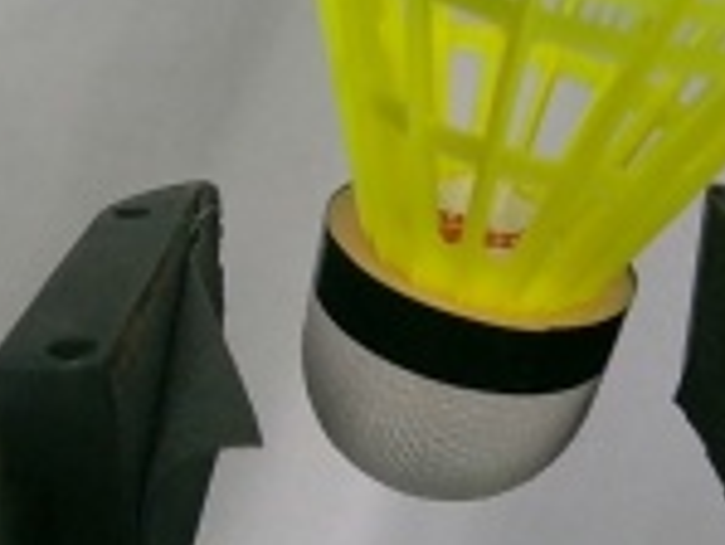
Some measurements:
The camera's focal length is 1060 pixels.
[request] What is the distance between the camera and point (65,381)?
A: 0.076 m
B: 0.119 m
[reply] A
[request] I want to know how far point (566,236) is from the camera.
A: 0.131 m
B: 0.091 m
[reply] B
[request] At what distance from the camera does point (469,372) appear?
A: 0.095 m
B: 0.186 m
[reply] A
[request] So how far away from us is point (109,357) in this picture?
A: 0.018 m
B: 0.029 m
C: 0.078 m
D: 0.047 m
[reply] C
[request] What depth would a depth sensor at the camera report for point (55,518)?
A: 0.168 m
B: 0.367 m
C: 0.077 m
[reply] C
[request] Need depth of point (143,343) from the camera.
A: 0.059 m
B: 0.086 m
[reply] B
[request] I'd like the distance from the camera to point (425,411).
A: 0.096 m
B: 0.183 m
[reply] A
